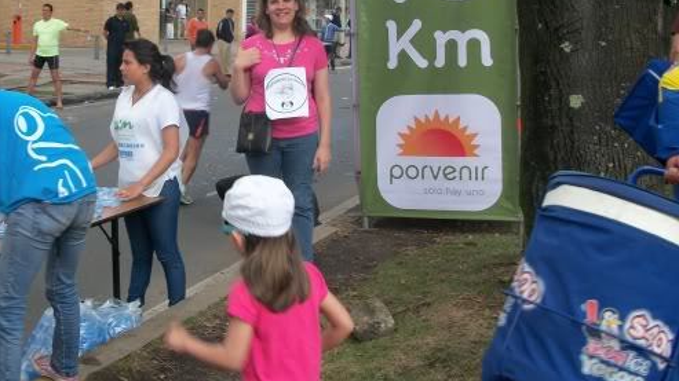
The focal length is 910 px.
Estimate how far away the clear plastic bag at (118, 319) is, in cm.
493.0
